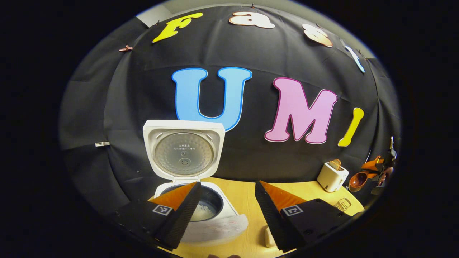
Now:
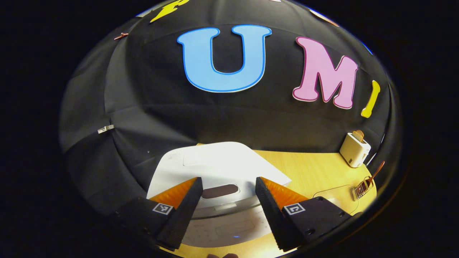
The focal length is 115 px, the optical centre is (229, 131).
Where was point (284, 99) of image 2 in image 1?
[258, 140]
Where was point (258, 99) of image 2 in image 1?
[234, 140]
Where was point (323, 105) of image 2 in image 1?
[295, 143]
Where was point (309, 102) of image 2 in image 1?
[281, 142]
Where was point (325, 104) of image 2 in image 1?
[296, 143]
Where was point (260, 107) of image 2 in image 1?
[236, 146]
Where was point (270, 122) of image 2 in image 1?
[245, 158]
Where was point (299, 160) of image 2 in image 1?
hidden
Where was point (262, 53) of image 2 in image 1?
[240, 100]
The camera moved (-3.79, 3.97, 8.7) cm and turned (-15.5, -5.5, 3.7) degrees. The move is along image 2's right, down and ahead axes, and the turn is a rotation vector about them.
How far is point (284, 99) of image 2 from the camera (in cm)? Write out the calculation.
Same point in image 1: (258, 140)
Lens distortion: too large to triangulate
Estimated depth ≈ 38.1 cm
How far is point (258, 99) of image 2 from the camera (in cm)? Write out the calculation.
Same point in image 1: (234, 140)
Lens distortion: too large to triangulate
Estimated depth ≈ 40.1 cm
